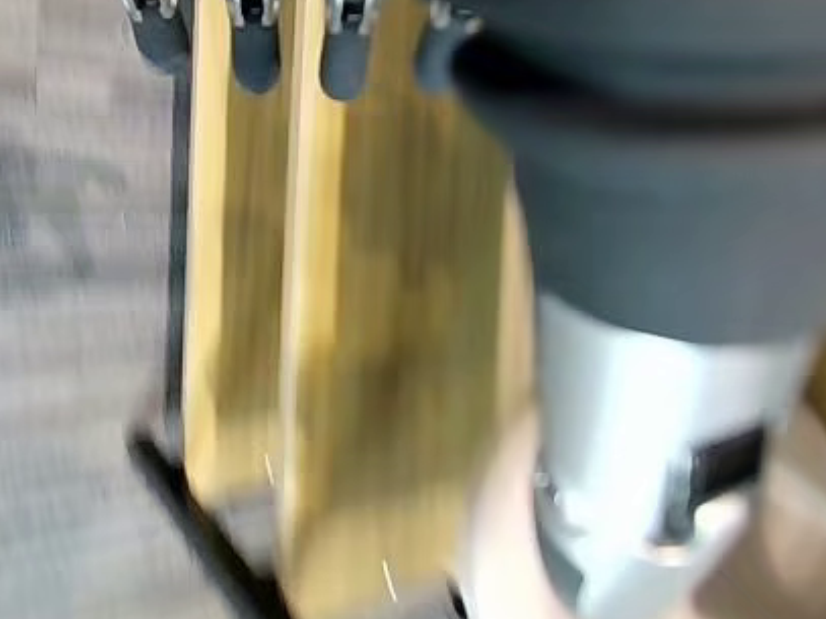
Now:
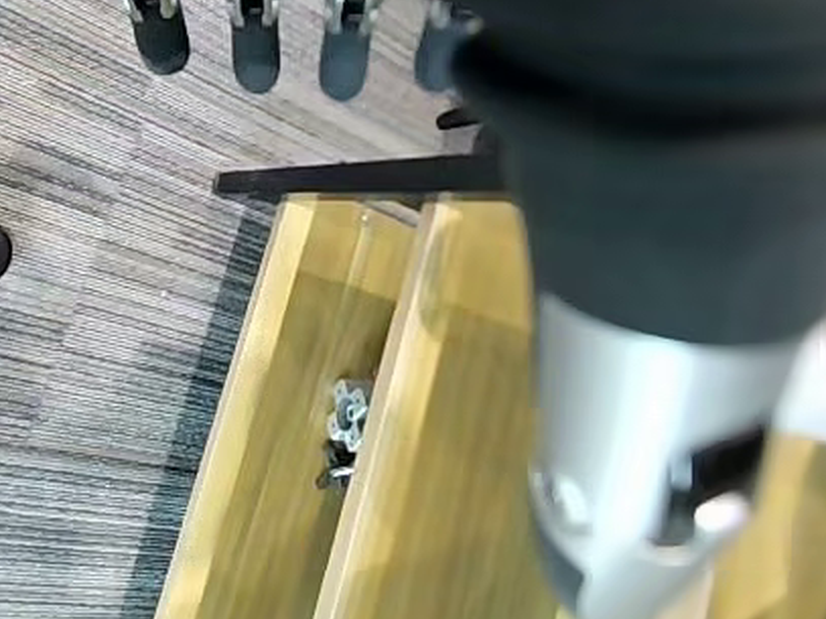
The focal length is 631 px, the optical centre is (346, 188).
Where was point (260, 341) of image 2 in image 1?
[215, 54]
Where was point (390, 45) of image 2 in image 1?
out of view
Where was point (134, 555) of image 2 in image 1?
[164, 275]
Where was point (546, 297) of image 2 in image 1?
on the gripper
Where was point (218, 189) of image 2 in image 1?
out of view
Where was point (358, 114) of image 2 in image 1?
out of view
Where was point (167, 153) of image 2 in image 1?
out of view
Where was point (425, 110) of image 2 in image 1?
out of view
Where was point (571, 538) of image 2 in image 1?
on the gripper
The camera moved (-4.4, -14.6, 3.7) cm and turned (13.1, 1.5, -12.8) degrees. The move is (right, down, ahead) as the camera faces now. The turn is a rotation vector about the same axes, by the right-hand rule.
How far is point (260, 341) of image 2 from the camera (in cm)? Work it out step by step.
Same point in image 1: (215, 54)
Lens distortion: small
Without the rotation = (215, 54) rotated by (-13.1, -1.5, 12.8) degrees = (218, 172)
Disparity in y = 172 − 341 = -169 px
Pixels from centre = 172 − 188 = -16 px
Depth = (focal length × move down − pixels from centre × move ahead) ÷ disparity = (631 × (-14.6) − (-16) × 3.7) ÷ (-169) = (-9212.6 − (-59.2)) ÷ (-169) = -9153.4 ÷ (-169) = 54.2 cm
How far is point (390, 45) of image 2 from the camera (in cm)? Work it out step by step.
Same point in image 1: out of view, so can't triangulate
Estimated depth ≈ 73.8 cm
